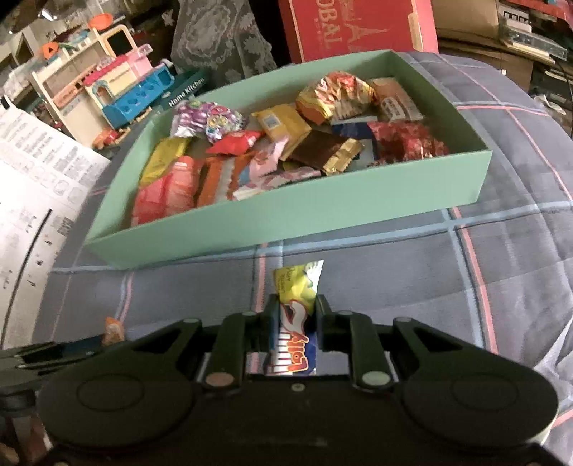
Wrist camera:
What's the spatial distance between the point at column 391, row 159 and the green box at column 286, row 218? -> Close to 10.0 cm.
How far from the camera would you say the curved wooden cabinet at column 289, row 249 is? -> This photo doesn't show any curved wooden cabinet.
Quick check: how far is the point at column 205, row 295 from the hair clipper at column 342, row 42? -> I can't see the hair clipper here.
